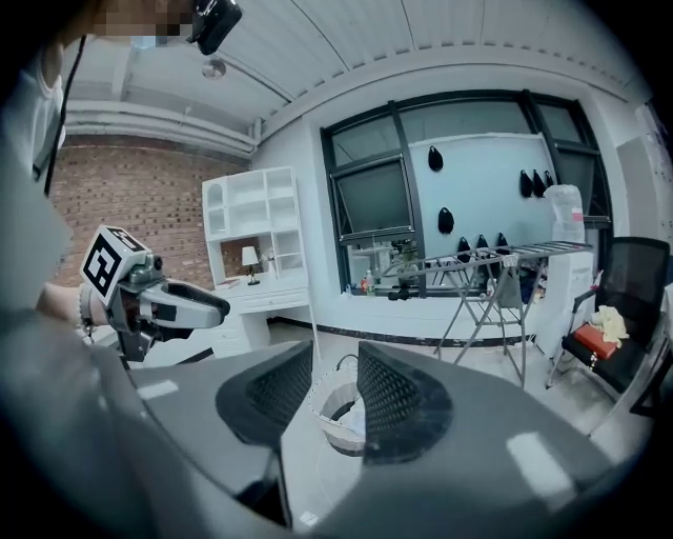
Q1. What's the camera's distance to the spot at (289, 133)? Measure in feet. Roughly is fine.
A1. 5 ft

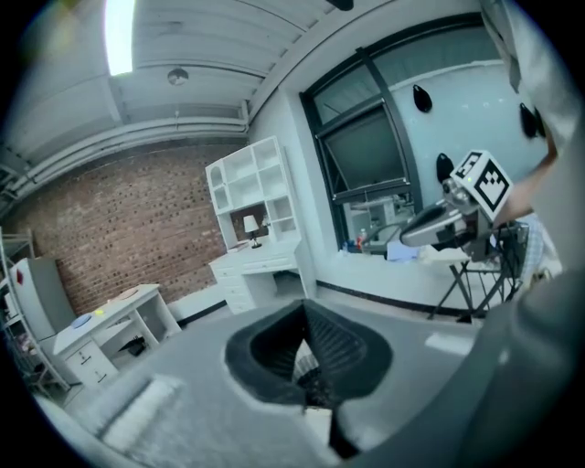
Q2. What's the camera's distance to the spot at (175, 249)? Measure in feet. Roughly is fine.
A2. 5 ft

